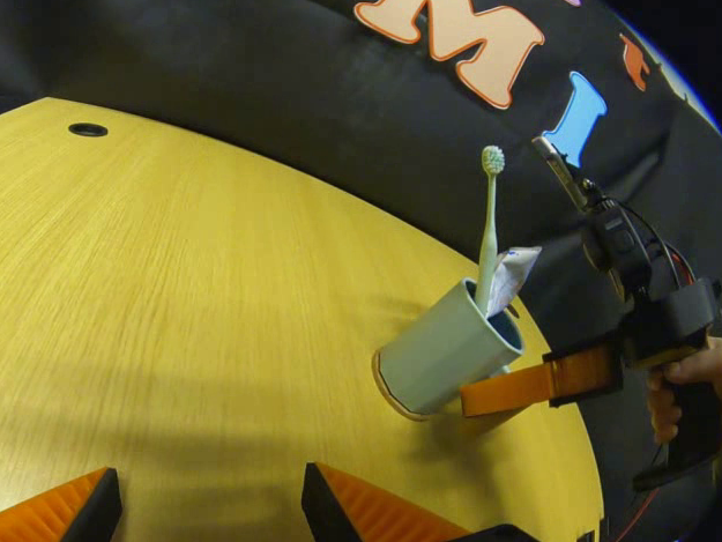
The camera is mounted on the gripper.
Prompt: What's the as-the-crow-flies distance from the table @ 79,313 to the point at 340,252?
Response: around 12.9in

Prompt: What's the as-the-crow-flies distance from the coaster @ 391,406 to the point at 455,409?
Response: around 4.0in

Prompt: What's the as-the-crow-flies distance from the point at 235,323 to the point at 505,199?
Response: around 27.1in

